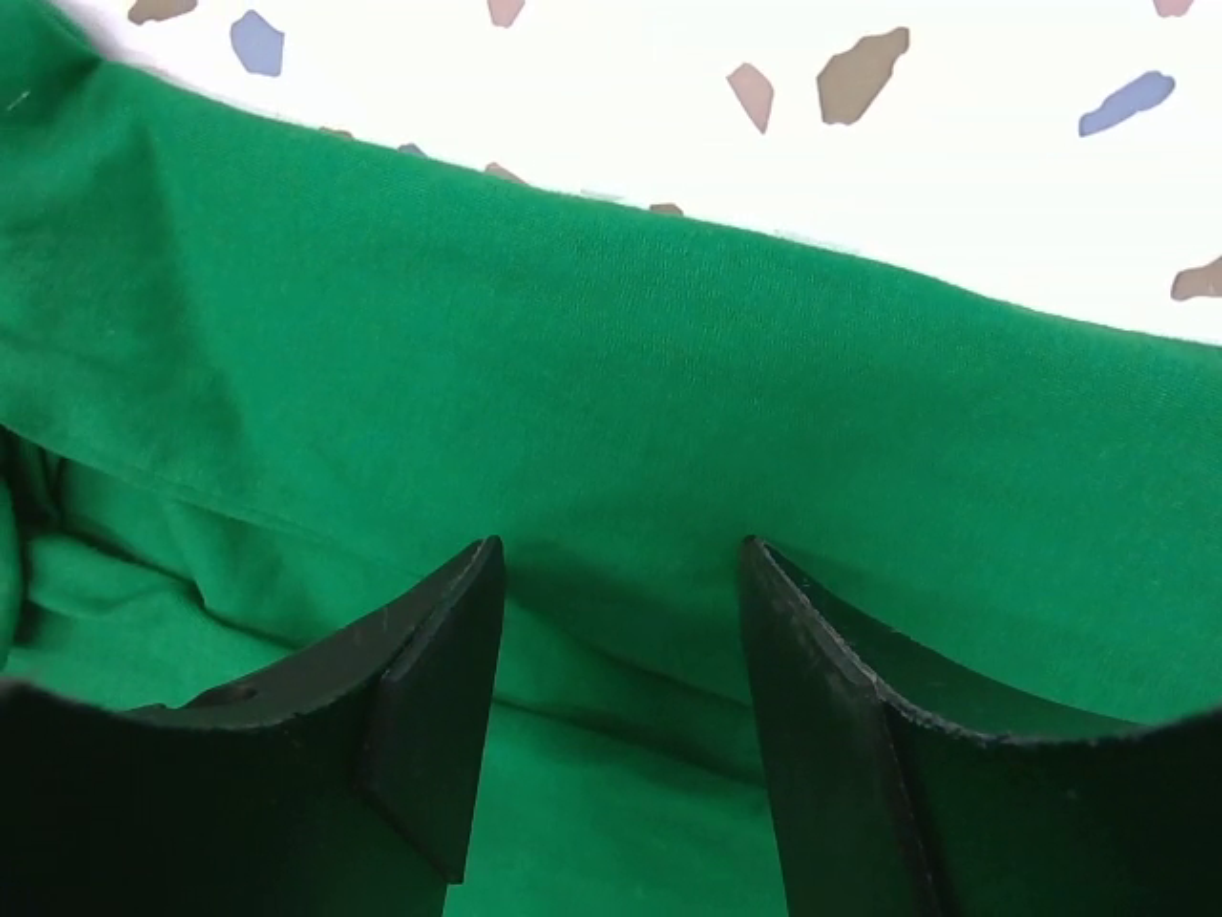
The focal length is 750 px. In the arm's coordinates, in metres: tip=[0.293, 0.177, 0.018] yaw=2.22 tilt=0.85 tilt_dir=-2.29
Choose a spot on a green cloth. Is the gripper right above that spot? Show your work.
Green cloth: at (308, 362)
Going straight down, the gripper lands at: (622, 558)
Gap right in the picture ~ -0.071 m
Gap up in the picture ~ 0.041 m
Picture right, in the arm's axes = (cos(yaw), sin(yaw)) = (cos(2.22), sin(2.22)) = (-0.605, 0.797)
Picture up, in the arm's axes = (-sin(yaw), cos(yaw)) = (-0.797, -0.605)
Move = gap right * picture right + gap up * picture up = -0.071 * (-0.605, 0.797) + 0.041 * (-0.797, -0.605) = (0.010, -0.081) m
Target = tip + move = (0.293, 0.177) + (0.010, -0.081) = (0.303, 0.096) m
Length of the move = sqrt(0.010**2 + (-0.081)**2) = 0.082 m
Lined up (within 0.02 m)? 0.082 >= 0.02, so no
